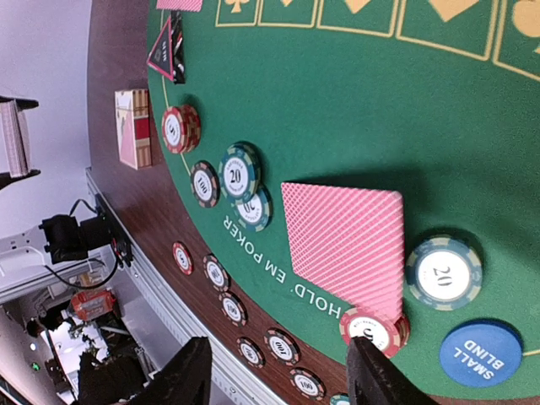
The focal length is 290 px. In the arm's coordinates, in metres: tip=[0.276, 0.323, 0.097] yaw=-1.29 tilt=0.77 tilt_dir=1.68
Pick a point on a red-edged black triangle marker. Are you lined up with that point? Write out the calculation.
Red-edged black triangle marker: pixel (160, 59)
Where the gripper would land, going straight down: (369, 276)
Gap right in the picture ≈ -0.198 m
Gap up in the picture ≈ 0.140 m
Picture right, in the arm's axes = (cos(yaw), sin(yaw)) = (cos(-1.29), sin(-1.29)) = (0.277, -0.961)
Picture up, in the arm's axes = (-sin(yaw), cos(yaw)) = (0.961, 0.277)
Move = gap right × picture right + gap up × picture up = -0.198 × (0.277, -0.961) + 0.140 × (0.961, 0.277) = (0.080, 0.229) m
Goal = tip + move = (0.276, 0.323) + (0.080, 0.229) = (0.356, 0.552) m
Length of the move = √(0.080² + 0.229²) = 0.243 m
Lined up (within 0.02 m)? 0.243 ≥ 0.02, so no
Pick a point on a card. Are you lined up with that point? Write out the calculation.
Card: pixel (346, 231)
Where the gripper would land, going straight down: (369, 276)
Gap right in the picture ≈ -0.017 m
Gap up in the picture ≈ 0.021 m
Picture right, in the arm's axes = (cos(yaw), sin(yaw)) = (cos(-1.29), sin(-1.29)) = (0.277, -0.961)
Picture up, in the arm's axes = (-sin(yaw), cos(yaw)) = (0.961, 0.277)
Move = gap right × picture right + gap up × picture up = -0.017 × (0.277, -0.961) + 0.021 × (0.961, 0.277) = (0.015, 0.022) m
Goal = tip + move = (0.276, 0.323) + (0.015, 0.022) = (0.291, 0.345) m
Length of the move = √(0.015² + 0.022²) = 0.027 m
Lined up (within 0.02 m)? 0.027 ≥ 0.02, so no
